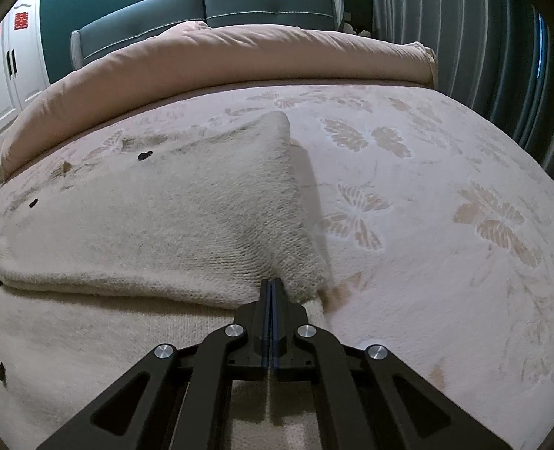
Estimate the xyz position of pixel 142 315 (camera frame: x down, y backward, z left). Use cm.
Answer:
(5.1, -10.7, 7.7)

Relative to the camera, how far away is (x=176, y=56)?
392 millimetres

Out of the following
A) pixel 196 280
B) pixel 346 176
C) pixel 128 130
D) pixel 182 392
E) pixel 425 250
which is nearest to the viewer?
pixel 182 392

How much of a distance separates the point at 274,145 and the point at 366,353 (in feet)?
0.492

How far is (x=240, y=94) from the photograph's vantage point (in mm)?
406

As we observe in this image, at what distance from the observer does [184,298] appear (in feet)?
0.355

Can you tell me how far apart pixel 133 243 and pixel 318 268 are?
0.119 meters

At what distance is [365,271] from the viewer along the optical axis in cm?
12.7

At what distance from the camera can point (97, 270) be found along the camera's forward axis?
0.365 ft

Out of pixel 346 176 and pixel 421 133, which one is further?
pixel 421 133

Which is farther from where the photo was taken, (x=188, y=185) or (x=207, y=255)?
(x=188, y=185)

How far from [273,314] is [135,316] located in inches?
3.29

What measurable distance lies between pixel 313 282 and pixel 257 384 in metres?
0.056

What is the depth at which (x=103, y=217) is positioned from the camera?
151mm

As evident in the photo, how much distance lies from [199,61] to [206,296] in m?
0.547

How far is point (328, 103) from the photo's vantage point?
35.7cm

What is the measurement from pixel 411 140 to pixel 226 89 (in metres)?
0.409

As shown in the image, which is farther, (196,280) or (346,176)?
(346,176)

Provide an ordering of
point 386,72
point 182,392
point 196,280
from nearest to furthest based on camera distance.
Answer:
point 182,392, point 196,280, point 386,72

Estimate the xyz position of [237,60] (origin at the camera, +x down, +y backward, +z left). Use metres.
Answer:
(-0.398, -0.443, 0.092)

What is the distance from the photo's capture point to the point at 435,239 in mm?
141

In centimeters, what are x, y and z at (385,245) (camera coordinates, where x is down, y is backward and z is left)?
(1.3, -13.9, -7.2)

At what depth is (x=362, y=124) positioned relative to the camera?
29.0 centimetres
